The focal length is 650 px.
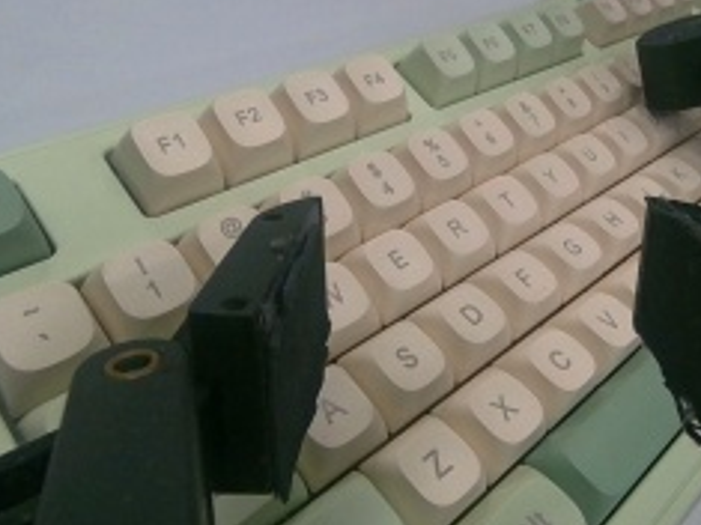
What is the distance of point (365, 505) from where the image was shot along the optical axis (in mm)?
104

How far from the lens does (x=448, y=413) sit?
11.9 centimetres

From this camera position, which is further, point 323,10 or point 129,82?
point 323,10

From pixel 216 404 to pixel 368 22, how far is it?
20.7 centimetres

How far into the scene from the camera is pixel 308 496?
0.354 feet

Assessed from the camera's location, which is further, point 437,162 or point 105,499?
point 437,162

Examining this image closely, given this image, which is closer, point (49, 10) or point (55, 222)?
point (55, 222)

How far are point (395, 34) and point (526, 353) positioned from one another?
6.28 inches

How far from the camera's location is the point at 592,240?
153 mm

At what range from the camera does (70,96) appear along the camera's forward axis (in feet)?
0.62

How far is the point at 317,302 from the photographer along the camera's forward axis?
0.09 meters

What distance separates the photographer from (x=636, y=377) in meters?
0.13

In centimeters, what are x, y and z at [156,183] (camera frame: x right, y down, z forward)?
(-3.8, -1.6, 13.1)

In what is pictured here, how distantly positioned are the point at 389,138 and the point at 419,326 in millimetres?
55

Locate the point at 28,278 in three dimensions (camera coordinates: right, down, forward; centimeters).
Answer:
(-5.6, 0.3, 11.9)

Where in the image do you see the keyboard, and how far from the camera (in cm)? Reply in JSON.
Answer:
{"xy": [278, 123], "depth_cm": 14.5}

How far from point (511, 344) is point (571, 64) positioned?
11.6cm

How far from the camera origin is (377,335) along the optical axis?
0.426 feet
